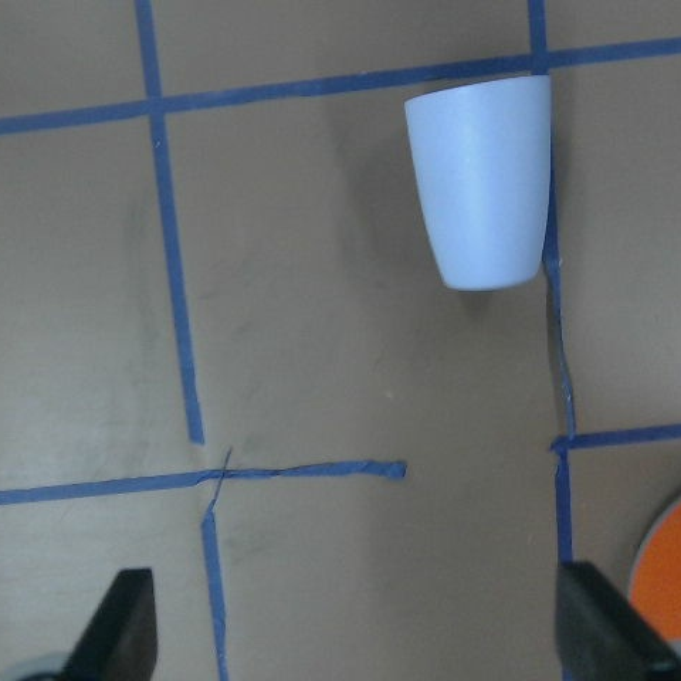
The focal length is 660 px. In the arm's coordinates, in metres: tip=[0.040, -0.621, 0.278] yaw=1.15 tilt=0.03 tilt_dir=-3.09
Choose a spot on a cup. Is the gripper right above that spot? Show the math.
Cup: at (480, 138)
Going straight down, the gripper lands at: (330, 398)
Error right in the picture: about 0.078 m
Error up in the picture: about 0.148 m
Picture right, in the arm's axes = (cos(yaw), sin(yaw)) = (cos(1.15), sin(1.15)) = (0.408, 0.913)
Picture up, in the arm's axes = (-sin(yaw), cos(yaw)) = (-0.913, 0.408)
Move = error right * picture right + error up * picture up = 0.078 * (0.408, 0.913) + 0.148 * (-0.913, 0.408) = (-0.103, 0.132) m
Target = tip + move = (0.040, -0.621) + (-0.103, 0.132) = (-0.063, -0.489) m
Length of the move = sqrt((-0.103)^2 + 0.132^2) = 0.167 m
Lined up (within 0.02 m)? 0.167 >= 0.02, so no
